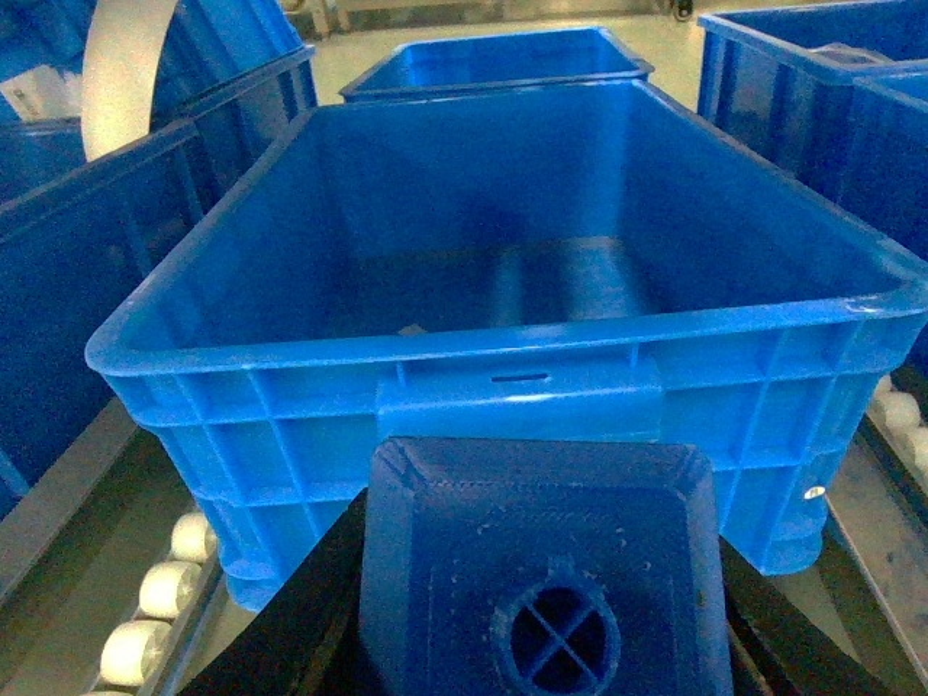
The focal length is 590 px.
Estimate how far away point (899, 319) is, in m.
0.208
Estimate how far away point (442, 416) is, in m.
0.207
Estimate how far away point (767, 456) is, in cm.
24.5
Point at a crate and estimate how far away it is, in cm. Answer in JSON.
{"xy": [532, 58], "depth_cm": 91.8}
